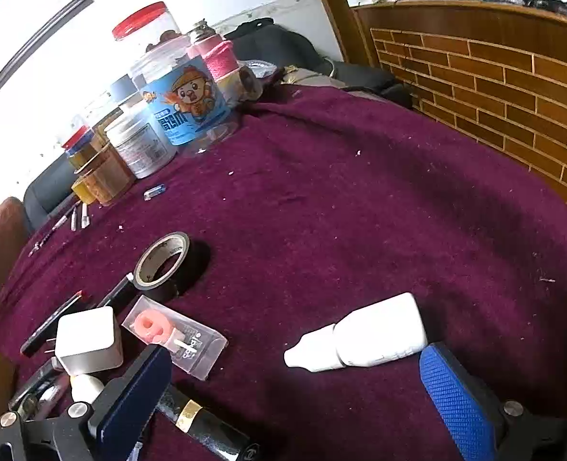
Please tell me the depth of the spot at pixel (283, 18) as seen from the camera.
Maybe 137.0cm.
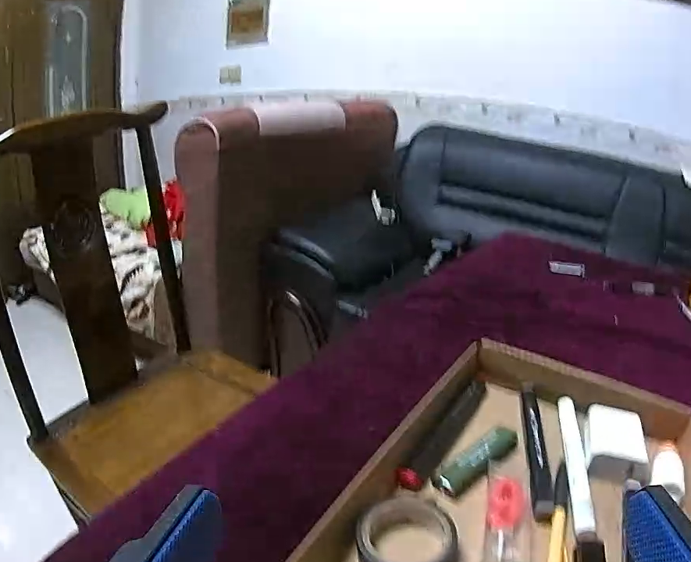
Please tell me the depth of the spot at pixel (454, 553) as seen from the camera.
Maybe 22.5cm.
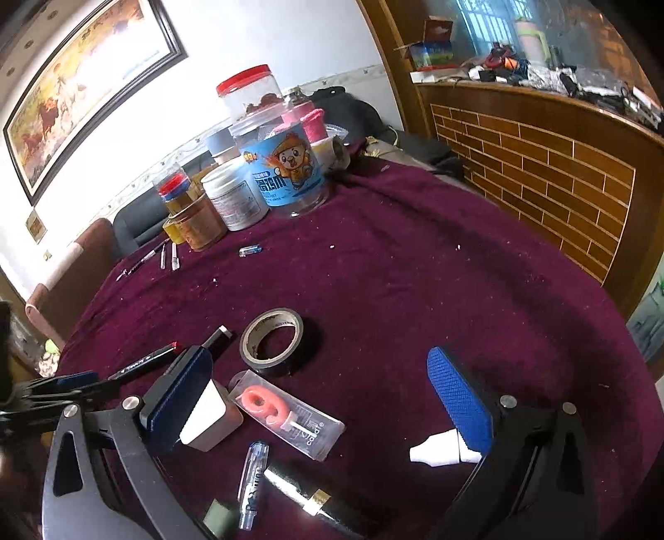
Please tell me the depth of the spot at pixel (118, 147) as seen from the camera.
Maybe 119.8cm.
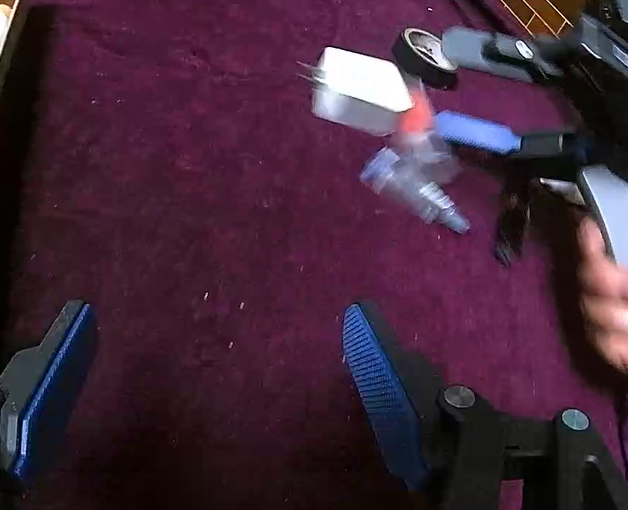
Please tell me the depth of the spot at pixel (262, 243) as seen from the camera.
Maybe 19.2cm.
